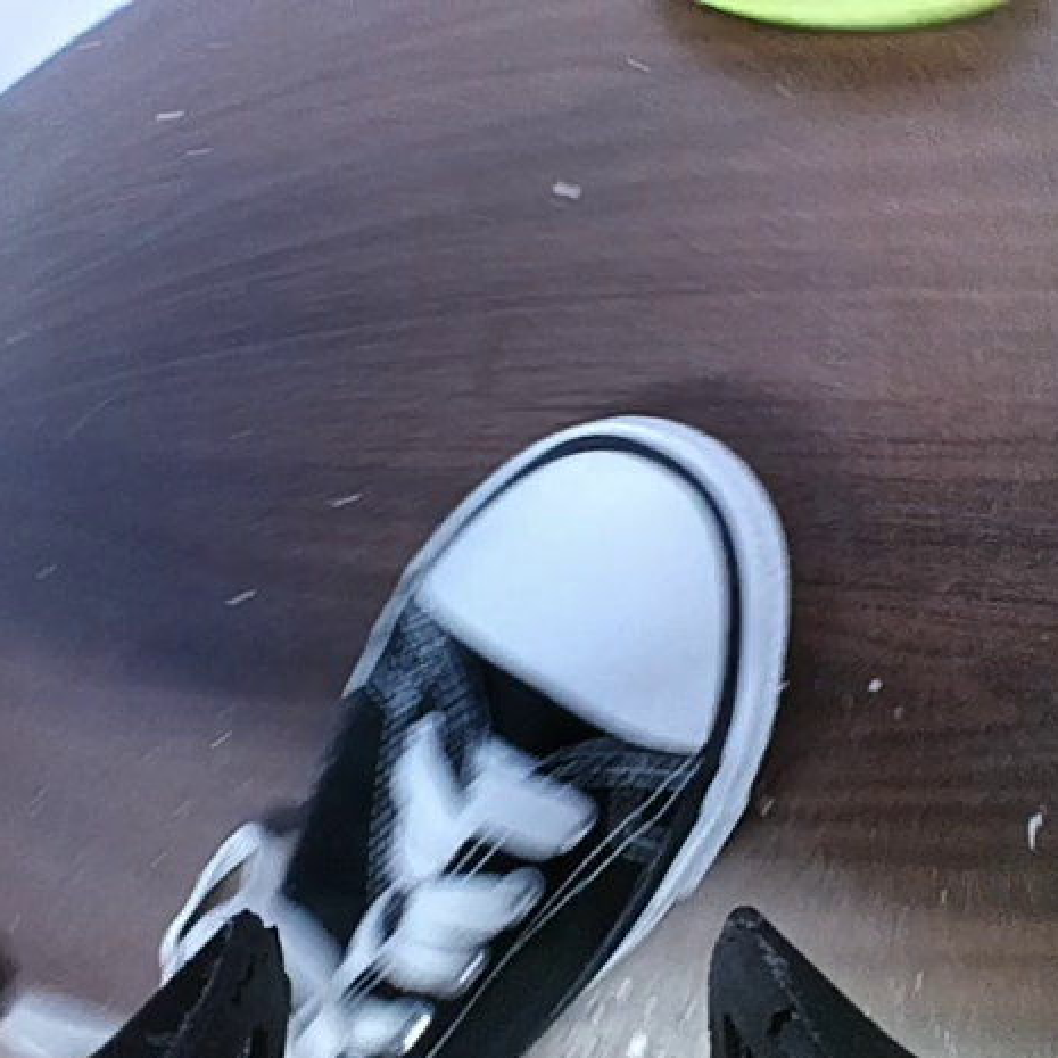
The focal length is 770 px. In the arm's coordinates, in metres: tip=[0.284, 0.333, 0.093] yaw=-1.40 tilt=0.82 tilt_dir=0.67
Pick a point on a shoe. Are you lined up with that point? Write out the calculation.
Shoe: at (567, 681)
Where the gripper would land if lowered straight down: (603, 897)
Gap right in the image ~ -0.003 m
Gap up in the image ~ 0.040 m
Image right, in the arm's axes = (cos(yaw), sin(yaw)) = (cos(-1.40), sin(-1.40)) = (0.170, -0.985)
Image up, in the arm's axes = (-sin(yaw), cos(yaw)) = (0.985, 0.170)
Move = gap right * image right + gap up * image up = -0.003 * (0.170, -0.985) + 0.040 * (0.985, 0.170) = (0.039, 0.010) m
New position = tip + move = (0.284, 0.333) + (0.039, 0.010) = (0.323, 0.343) m
Distance to move = sqrt(0.039**2 + 0.010**2) = 0.040 m
Lined up (within 0.02 m)? 0.040 >= 0.02, so no
